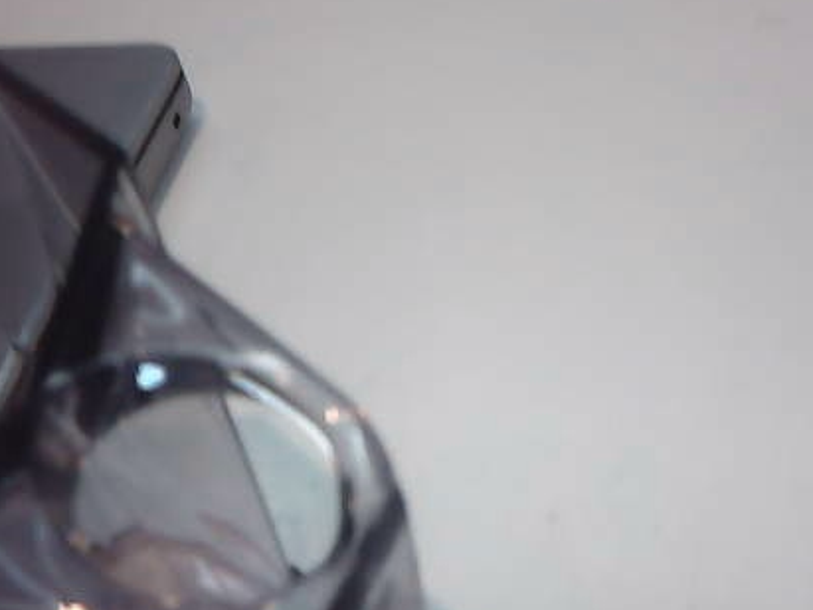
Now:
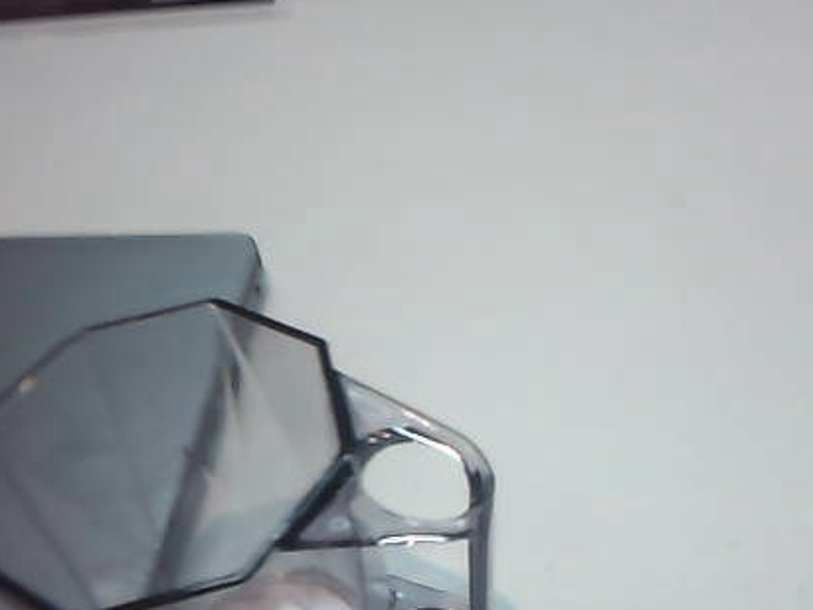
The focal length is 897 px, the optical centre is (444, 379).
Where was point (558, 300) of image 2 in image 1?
[590, 137]
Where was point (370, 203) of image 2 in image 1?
[346, 14]
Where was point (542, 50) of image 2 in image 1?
out of view
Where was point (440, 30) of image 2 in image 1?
out of view
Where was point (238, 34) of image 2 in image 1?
out of view
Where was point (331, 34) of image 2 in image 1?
out of view
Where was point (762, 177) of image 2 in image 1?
out of view
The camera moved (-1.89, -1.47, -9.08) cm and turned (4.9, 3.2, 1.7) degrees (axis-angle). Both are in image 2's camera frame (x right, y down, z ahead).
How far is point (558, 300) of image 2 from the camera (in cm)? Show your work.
In image 1: (590, 137)
Lens distortion: small
Without the rotation = (590, 137) rotated by (-4.9, -3.2, -1.7) degrees = (531, 216)
Shift in y = 216 - 300 = -84 px
Pixels from centre = 216 - 379 = -163 px
Depth = (focal length × move down - pixels from centre × move ahead) / shift = (897 × (-1.47) - (-163) × (-9.08)) / (-84) = (-1318.59 - 1480.04) / (-84) = -2798.63 / (-84) = 33.3 cm
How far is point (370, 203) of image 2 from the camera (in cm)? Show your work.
In image 1: (346, 14)
Lens distortion: small
Without the rotation = (346, 14) rotated by (-4.9, -3.2, -1.7) degrees = (289, 102)
Shift in y = 102 - 203 = -101 px
Pixels from centre = 102 - 379 = -277 px
Depth = (focal length × move down - pixels from centre × move ahead) / shift = (897 × (-1.47) - (-277) × (-9.08)) / (-101) = (-1318.59 - 2515.16) / (-101) = -3833.75 / (-101) = 38.0 cm
